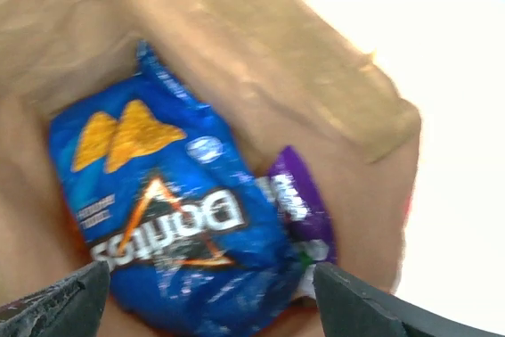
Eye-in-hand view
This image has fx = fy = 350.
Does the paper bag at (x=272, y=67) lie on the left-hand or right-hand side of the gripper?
Right.

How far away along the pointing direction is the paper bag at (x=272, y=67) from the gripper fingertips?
133 millimetres.

